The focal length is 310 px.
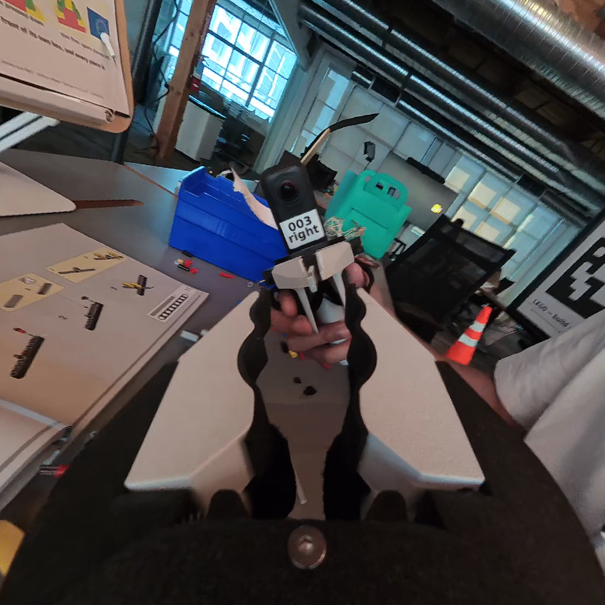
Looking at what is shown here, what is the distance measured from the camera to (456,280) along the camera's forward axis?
4.191 ft

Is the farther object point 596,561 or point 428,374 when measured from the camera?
point 428,374

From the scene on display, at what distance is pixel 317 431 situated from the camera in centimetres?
30.8

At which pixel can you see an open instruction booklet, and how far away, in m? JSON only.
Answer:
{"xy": [59, 319], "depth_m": 0.274}

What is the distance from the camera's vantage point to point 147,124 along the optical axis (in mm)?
5077

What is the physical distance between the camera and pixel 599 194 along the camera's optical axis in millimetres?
4890

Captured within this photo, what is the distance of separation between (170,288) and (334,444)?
272mm

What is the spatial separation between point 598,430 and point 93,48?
684mm

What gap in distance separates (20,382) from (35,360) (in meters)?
0.02

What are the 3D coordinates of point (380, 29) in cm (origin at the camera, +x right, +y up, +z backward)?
(105.6, 359.1, -449.7)

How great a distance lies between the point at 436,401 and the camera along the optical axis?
0.257 feet

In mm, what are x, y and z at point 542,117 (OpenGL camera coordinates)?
(3337, 2513, -4468)

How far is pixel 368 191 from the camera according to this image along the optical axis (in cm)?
136.4

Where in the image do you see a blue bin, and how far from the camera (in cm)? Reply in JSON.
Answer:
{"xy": [221, 222], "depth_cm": 49.3}

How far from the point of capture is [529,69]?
12.810ft

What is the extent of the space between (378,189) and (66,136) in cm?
290.2

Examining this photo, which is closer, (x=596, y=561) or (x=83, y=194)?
(x=596, y=561)

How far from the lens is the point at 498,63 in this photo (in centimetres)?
423.8
